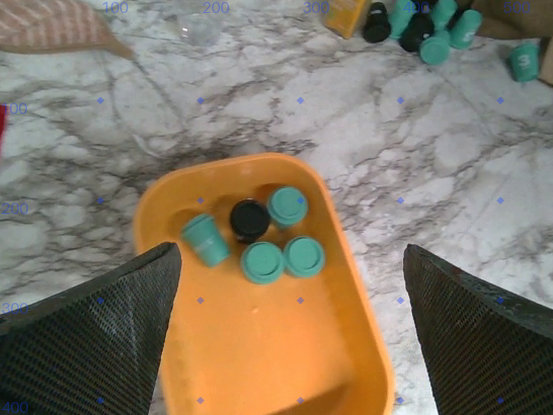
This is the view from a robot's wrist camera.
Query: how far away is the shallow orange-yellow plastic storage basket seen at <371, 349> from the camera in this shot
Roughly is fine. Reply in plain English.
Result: Around 31 centimetres.
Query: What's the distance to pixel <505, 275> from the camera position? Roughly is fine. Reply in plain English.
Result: About 41 centimetres from the camera.
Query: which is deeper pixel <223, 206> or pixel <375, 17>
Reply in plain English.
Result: Farther: pixel <375, 17>
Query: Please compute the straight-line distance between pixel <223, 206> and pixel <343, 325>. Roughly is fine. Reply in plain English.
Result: ~16 centimetres
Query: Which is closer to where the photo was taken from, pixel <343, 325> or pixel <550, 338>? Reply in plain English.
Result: Pixel <550, 338> is closer.
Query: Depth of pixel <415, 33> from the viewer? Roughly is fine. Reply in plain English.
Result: Roughly 49 centimetres from the viewpoint.
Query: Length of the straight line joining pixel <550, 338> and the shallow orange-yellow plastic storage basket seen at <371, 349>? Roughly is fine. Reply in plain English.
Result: It's about 27 centimetres.
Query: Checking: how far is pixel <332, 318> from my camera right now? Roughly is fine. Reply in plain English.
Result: It's 36 centimetres away.
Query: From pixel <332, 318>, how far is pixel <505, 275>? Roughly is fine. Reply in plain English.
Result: Best guess: 20 centimetres.
